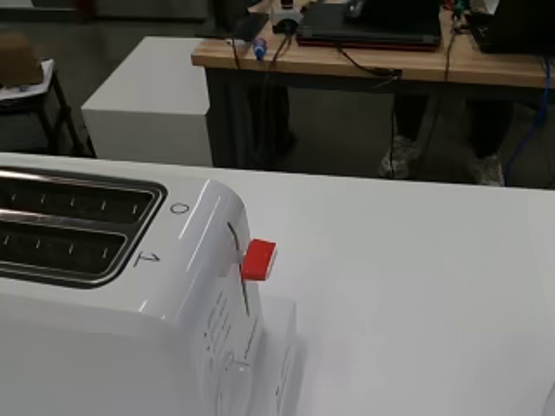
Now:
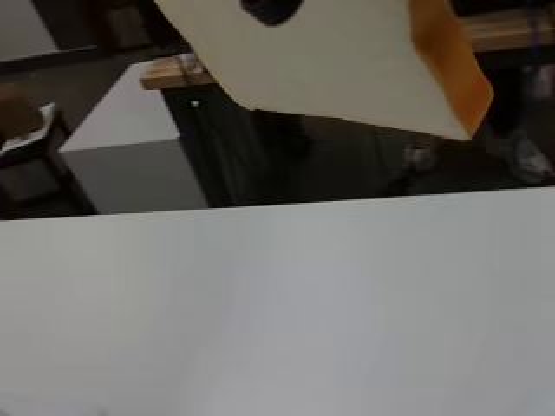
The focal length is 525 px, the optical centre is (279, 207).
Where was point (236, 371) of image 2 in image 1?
[381, 294]
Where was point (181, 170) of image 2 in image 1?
[199, 145]
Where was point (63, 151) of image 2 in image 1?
[84, 109]
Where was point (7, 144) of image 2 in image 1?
[4, 93]
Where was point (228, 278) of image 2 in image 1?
[353, 229]
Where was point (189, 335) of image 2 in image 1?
[334, 266]
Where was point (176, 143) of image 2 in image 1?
[202, 118]
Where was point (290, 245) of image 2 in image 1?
[400, 210]
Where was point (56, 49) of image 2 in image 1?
[30, 4]
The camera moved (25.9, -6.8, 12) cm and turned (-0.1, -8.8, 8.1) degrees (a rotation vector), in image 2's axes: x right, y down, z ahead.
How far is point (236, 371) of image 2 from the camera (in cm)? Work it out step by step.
In image 1: (381, 294)
Lens distortion: small
Without the rotation = (381, 294) rotated by (0.1, 8.8, -8.1) degrees = (480, 275)
Disparity in x = 480 - 236 = 244 px
Pixels from centre = 480 - 279 = 201 px
Depth = (focal length × move right - pixels from centre × move ahead) / disparity = (525 × 25.9 - 201 × 12) / 244 = (13597.5 - 2412) / 244 = 11185.5 / 244 = 45.8 cm
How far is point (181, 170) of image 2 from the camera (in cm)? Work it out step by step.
In image 1: (199, 145)
Lens distortion: small
Without the rotation = (199, 145) rotated by (0.1, 8.8, -8.1) degrees = (272, 151)
Disparity in x = 272 - 181 = 91 px
Pixels from centre = 272 - 279 = -7 px
Depth = (focal length × move right - pixels from centre × move ahead) / disparity = (525 × 25.9 - (-7) × 12) / 91 = (13597.5 - (-84)) / 91 = 13681.5 / 91 = 150.3 cm
